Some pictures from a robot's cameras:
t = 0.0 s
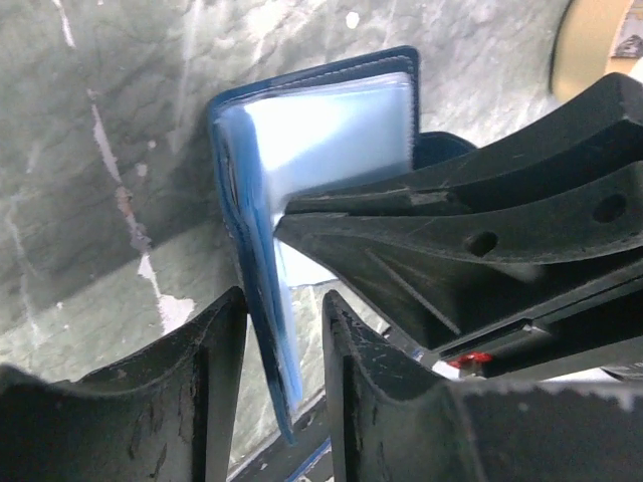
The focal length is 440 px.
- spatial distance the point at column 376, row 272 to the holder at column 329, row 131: 5.7 cm
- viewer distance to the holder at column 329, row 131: 16.6 cm
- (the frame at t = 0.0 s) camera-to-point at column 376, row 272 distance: 16.6 cm
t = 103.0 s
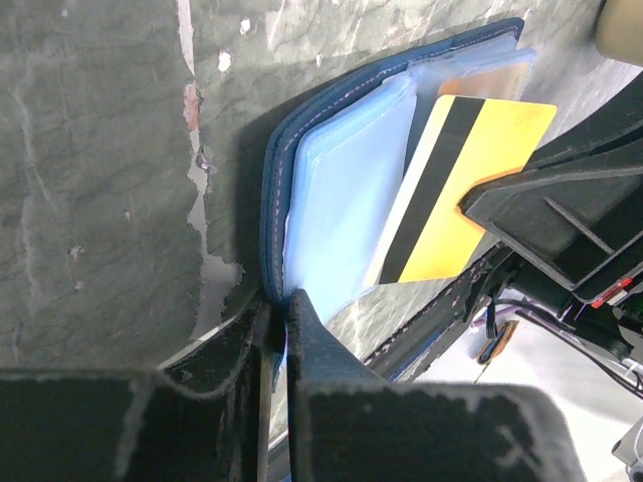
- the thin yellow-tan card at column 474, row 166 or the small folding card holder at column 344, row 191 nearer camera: The small folding card holder
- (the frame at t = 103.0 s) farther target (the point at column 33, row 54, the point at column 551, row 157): The point at column 551, row 157
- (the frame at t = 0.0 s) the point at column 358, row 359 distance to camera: 8.5 cm
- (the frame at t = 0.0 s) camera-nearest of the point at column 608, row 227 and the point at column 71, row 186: The point at column 608, row 227
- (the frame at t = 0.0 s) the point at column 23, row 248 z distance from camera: 12.4 cm
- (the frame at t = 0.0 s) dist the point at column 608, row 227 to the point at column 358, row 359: 6.9 cm
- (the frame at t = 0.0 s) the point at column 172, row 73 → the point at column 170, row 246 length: 6.2 cm
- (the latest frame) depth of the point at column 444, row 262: 20.2 cm
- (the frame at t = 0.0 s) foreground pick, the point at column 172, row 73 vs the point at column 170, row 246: The point at column 172, row 73
